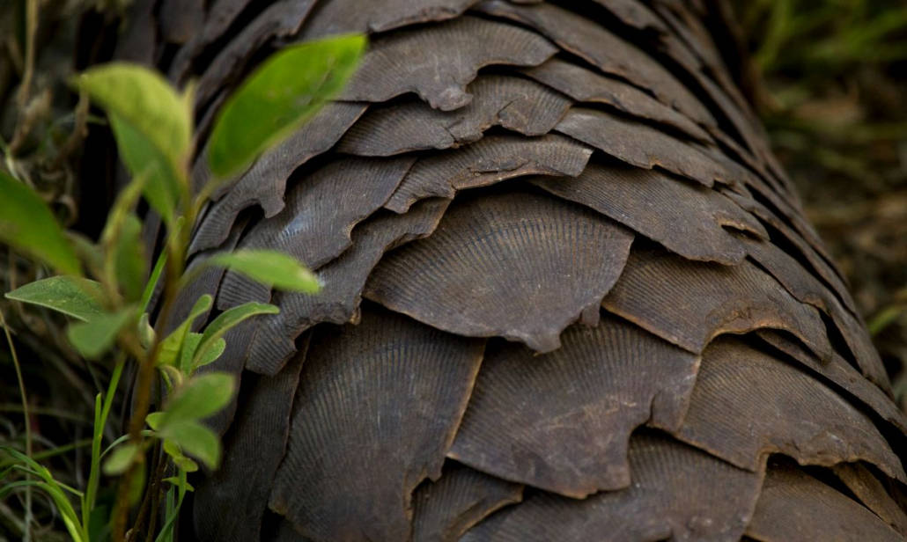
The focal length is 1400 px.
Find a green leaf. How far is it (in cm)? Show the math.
Pixel: (280, 99)
Edges: (210, 161), (360, 34)
Size in pixels = sqrt((360 - 210)**2 + (161 - 34)**2) = 197 px
Actual size ~ 3.8 cm
Distance from the camera = focal length * actual size / size in pixels = 1400 * 3.8 / 197 = 27.0 cm
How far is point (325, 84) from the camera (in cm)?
27.2
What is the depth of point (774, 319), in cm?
34.1
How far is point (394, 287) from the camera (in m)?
0.331
